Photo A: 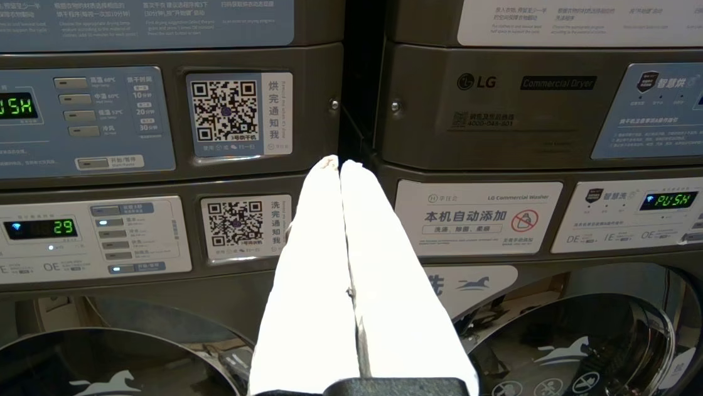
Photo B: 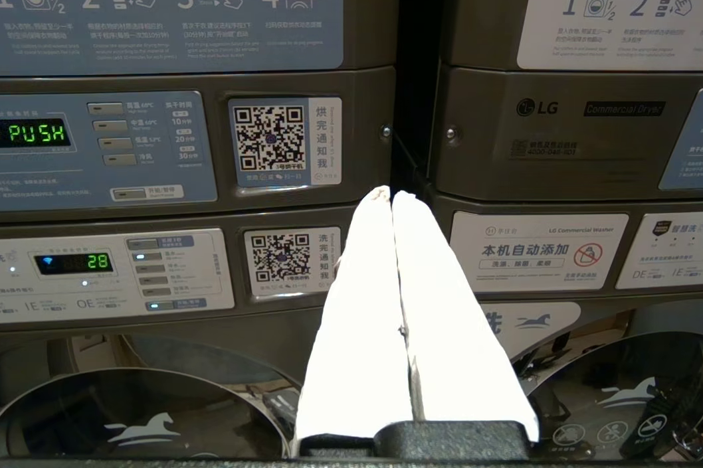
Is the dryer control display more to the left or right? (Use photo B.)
Left.
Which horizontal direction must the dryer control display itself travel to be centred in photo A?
Left.
